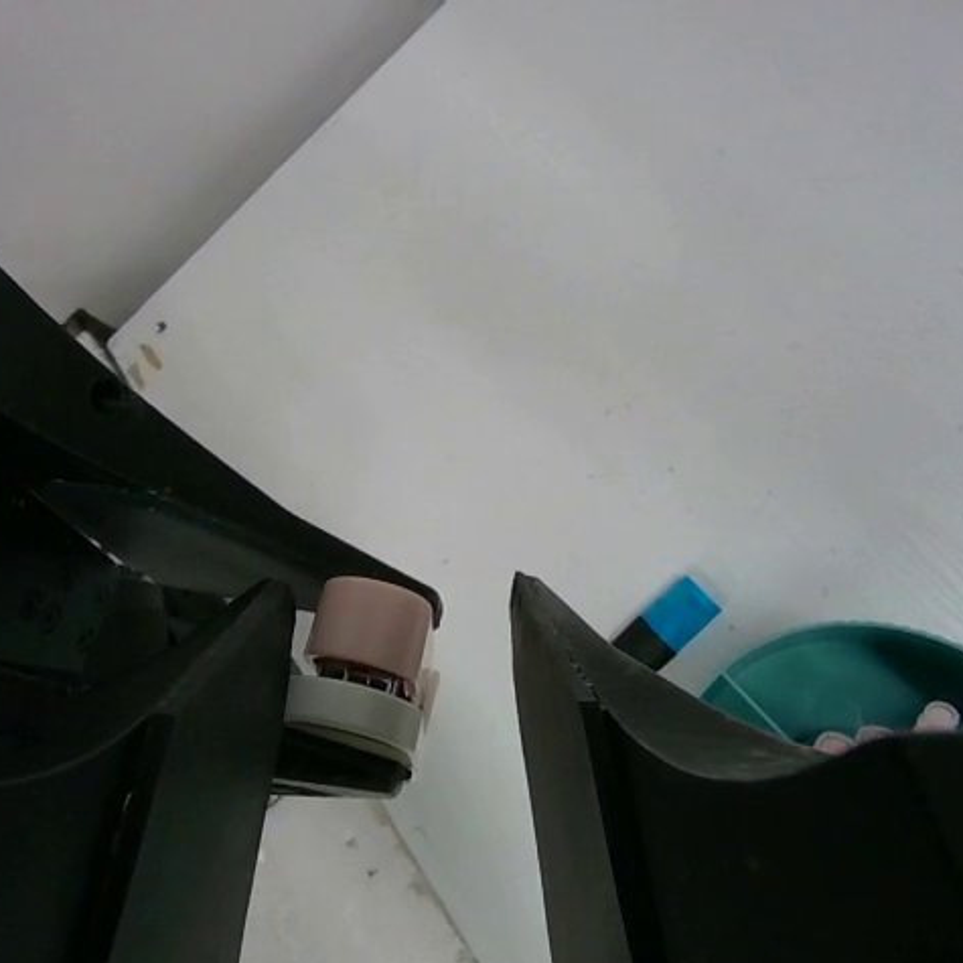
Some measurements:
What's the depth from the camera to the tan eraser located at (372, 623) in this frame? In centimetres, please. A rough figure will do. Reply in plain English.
I'd estimate 15 centimetres.

